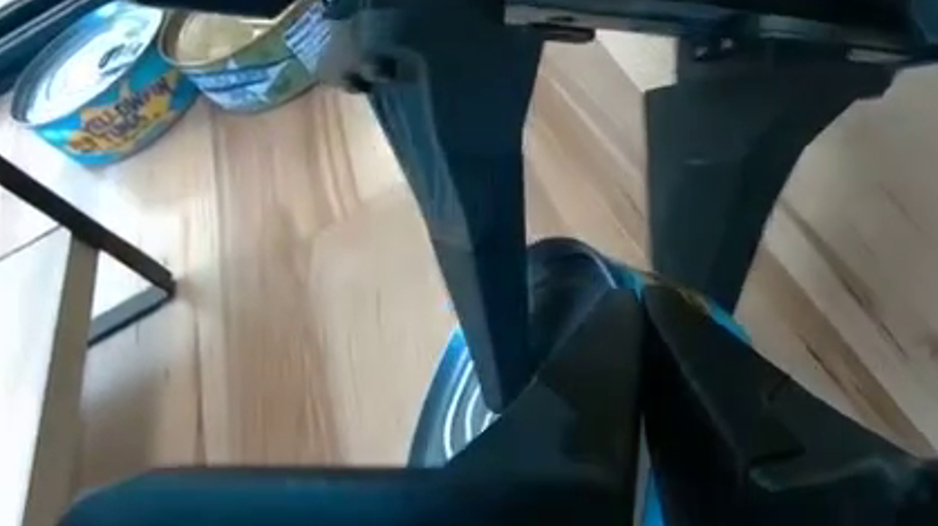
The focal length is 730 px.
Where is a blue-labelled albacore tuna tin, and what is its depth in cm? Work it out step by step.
Position in the image: (104, 97)
Edge pixels: (52, 142), (153, 41)
Span in the image = sqrt((153 - 52)^2 + (142 - 41)^2) = 143 px
Actual span ≈ 6.6 cm
Depth = focal length * actual span / span in the image = 730 * 6.6 / 143 = 33.7 cm
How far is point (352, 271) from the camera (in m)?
0.246
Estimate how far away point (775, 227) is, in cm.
20.0
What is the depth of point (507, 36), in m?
0.120
